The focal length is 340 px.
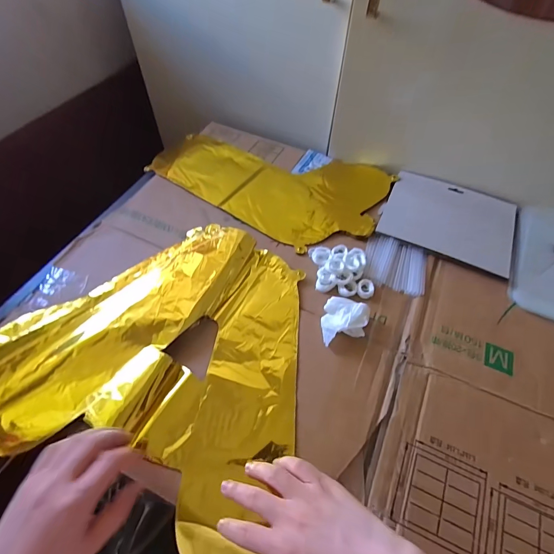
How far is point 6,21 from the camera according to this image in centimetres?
66.6

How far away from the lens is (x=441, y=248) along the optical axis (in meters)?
0.514

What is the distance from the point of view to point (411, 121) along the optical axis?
0.670 metres

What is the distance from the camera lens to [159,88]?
79.6 centimetres

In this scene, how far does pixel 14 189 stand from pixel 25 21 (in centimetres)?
34.6

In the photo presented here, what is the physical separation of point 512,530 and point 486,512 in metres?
0.025

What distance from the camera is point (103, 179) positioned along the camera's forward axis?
92.2 centimetres

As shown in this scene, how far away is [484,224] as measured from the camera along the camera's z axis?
21.40 inches

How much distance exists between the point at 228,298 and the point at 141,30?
25.42 inches

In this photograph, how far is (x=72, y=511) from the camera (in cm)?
25.6

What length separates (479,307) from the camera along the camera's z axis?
45.9 cm

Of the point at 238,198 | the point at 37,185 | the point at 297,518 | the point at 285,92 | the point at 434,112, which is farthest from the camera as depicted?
the point at 37,185

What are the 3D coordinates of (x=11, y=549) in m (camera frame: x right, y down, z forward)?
(-0.191, 0.197, 0.242)

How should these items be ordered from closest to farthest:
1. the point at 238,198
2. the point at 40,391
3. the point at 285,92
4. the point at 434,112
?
the point at 40,391, the point at 238,198, the point at 434,112, the point at 285,92

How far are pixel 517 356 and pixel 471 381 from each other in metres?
0.077

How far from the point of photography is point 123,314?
0.414 m

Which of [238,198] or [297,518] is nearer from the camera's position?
[297,518]

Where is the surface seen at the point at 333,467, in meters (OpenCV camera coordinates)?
(0.057, 0.193, 0.341)

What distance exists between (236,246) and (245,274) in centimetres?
4.1

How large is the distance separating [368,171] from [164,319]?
438 millimetres

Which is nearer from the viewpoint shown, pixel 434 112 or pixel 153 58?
pixel 434 112

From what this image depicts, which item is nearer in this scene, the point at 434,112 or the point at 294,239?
the point at 294,239

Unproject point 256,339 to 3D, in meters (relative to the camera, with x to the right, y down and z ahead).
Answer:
(-0.026, 0.077, 0.419)
